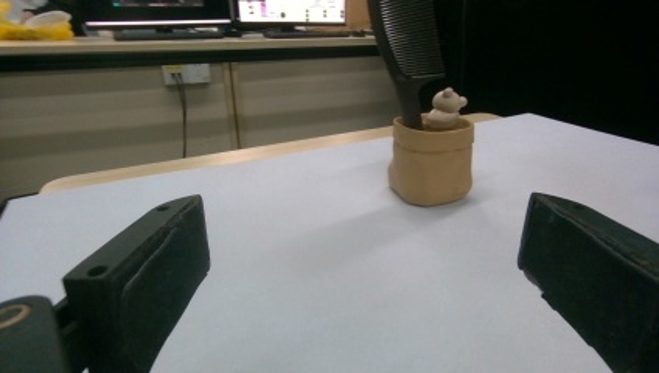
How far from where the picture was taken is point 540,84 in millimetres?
1267

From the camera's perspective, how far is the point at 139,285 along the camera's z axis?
6.3cm

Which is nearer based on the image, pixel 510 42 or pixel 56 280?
pixel 56 280

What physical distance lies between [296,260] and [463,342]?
12.7 cm

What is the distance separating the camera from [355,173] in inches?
15.86

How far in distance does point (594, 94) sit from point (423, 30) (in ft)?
3.757

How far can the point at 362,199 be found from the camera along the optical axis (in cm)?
34.6

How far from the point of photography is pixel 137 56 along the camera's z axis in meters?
1.183

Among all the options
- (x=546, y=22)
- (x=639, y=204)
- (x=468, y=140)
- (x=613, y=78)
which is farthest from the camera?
(x=546, y=22)

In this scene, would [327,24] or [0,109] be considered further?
[327,24]

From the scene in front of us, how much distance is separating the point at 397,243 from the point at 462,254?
5.2 cm

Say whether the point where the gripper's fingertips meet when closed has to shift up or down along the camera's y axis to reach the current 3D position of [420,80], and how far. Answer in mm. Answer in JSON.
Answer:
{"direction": "up", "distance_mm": 99}

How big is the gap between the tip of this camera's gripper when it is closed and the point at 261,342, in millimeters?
126

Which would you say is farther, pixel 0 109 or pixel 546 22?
pixel 546 22

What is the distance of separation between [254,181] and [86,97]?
45.73 inches

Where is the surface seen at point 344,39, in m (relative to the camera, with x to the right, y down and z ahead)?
(0.060, -0.623, 1.425)

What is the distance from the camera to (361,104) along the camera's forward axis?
179.4 cm

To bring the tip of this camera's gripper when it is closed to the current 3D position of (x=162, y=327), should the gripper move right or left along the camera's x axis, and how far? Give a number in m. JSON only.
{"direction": "left", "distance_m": 0.045}

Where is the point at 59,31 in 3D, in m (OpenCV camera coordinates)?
(-1.049, -0.602, 1.300)

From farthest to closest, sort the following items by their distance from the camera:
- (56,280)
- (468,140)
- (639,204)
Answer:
(639,204) → (468,140) → (56,280)

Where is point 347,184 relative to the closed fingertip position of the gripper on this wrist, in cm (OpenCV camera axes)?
(1.0, -1.0, 26.4)

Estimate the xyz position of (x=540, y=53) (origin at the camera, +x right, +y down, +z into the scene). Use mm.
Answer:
(786, -499, 1253)

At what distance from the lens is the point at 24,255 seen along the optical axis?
259 millimetres

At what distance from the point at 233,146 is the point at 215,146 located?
0.273ft

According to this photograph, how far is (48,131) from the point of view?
1.169 meters

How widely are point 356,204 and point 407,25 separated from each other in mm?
166

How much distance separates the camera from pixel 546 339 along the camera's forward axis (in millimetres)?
198
